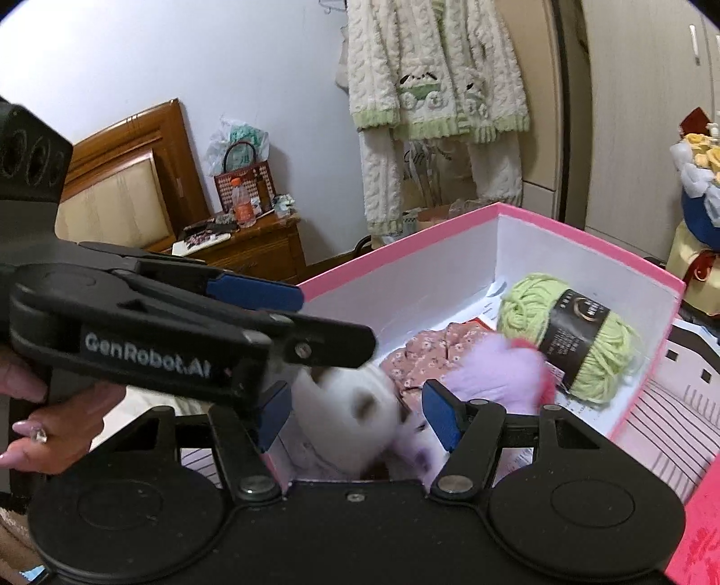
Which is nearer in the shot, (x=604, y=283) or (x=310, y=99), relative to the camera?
(x=604, y=283)

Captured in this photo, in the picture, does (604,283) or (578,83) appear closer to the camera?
(604,283)

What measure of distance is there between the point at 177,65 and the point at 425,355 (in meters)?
1.43

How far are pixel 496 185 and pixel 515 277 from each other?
0.89 m

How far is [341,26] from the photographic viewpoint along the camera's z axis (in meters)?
1.05

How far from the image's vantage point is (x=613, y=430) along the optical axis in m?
0.20

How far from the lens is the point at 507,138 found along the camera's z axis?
0.92 metres

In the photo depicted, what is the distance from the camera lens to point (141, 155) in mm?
1009

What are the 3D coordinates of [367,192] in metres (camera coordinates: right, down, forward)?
(0.037, -0.357, 0.963)

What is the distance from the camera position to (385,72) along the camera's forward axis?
0.69 m

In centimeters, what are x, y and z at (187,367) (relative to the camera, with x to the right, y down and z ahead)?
(-4.2, 1.4, 7.5)

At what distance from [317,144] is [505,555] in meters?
1.51

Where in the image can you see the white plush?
[351, 413]

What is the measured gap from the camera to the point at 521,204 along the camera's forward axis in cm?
109.7

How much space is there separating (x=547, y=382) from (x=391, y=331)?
0.14 metres

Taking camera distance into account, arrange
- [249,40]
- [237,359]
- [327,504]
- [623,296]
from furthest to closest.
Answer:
[249,40] → [623,296] → [237,359] → [327,504]

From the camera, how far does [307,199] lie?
1.44 meters

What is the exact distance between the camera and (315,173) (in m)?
1.40
